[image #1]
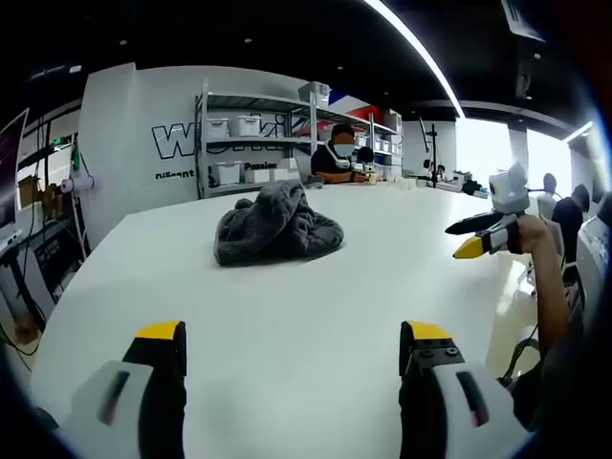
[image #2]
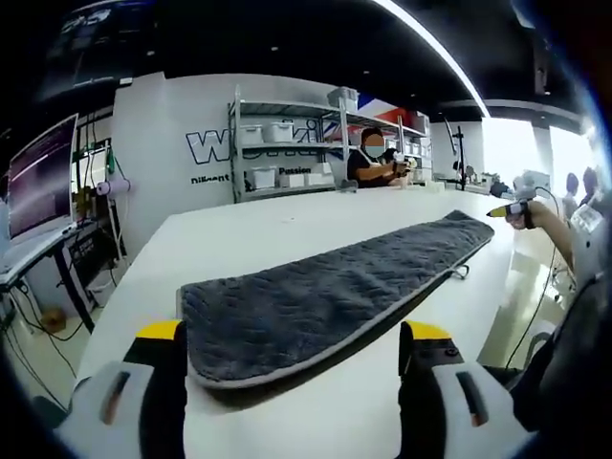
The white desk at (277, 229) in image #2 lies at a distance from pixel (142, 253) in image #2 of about 410 mm.
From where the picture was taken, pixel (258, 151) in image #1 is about 2770 mm away.
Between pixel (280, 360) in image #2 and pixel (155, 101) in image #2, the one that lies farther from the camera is pixel (155, 101) in image #2.
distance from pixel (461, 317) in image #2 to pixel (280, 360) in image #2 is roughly 209 mm
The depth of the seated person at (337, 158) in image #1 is 1643 mm.
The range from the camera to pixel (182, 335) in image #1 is 91 mm.
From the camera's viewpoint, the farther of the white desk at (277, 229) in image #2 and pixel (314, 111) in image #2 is pixel (314, 111) in image #2.
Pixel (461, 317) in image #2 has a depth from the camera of 166 mm.
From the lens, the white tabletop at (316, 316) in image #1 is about 203 mm away.
